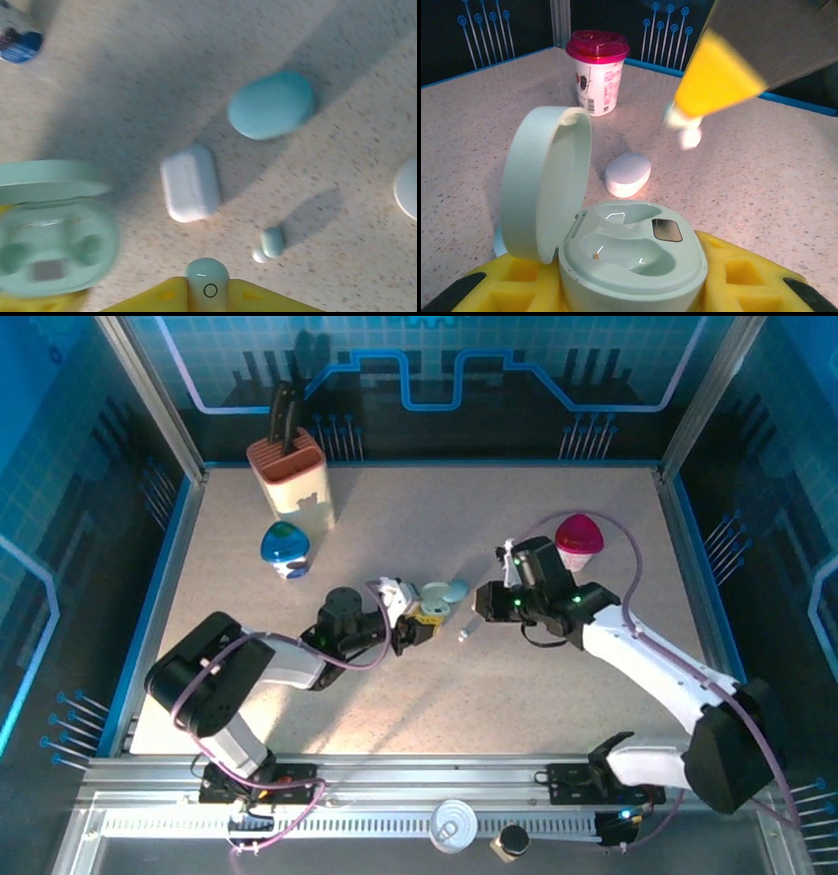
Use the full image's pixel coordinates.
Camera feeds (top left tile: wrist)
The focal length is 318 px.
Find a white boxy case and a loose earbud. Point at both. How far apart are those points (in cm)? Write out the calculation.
White boxy case: pixel (190, 184), depth: about 24.2 cm
Loose earbud: pixel (270, 244), depth: about 21.7 cm
Gap in the image plane: about 6.9 cm
Depth gap = 24.2 - 21.7 = 2.5 cm
Total distance = sqrt(gap in the image plane^2 + depth gap^2) = sqrt(6.9^2 + 2.5^2) = 7.3 cm
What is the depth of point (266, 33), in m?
0.253
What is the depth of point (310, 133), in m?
0.227
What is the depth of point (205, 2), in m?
0.285
